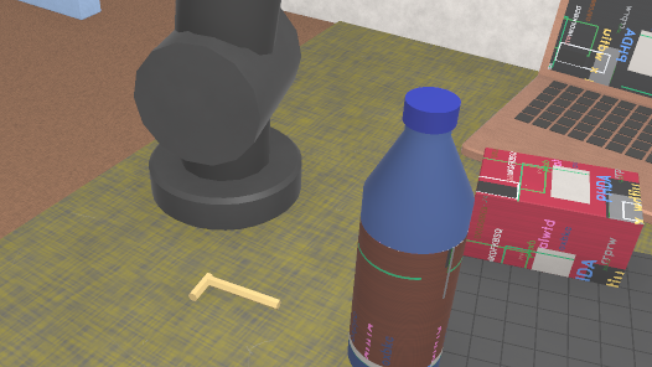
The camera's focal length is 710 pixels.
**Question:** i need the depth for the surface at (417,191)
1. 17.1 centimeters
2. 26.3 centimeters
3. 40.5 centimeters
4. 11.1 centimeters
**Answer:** 3. 40.5 centimeters

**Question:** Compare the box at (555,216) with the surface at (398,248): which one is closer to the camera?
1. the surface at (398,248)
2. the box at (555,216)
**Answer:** 1. the surface at (398,248)

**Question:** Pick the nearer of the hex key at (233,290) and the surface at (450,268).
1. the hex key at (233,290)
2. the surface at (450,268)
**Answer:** 2. the surface at (450,268)

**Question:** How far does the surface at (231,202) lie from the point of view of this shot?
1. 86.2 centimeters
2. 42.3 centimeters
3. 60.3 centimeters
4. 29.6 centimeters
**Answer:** 3. 60.3 centimeters

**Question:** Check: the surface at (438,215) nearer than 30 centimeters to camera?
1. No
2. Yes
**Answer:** 1. No

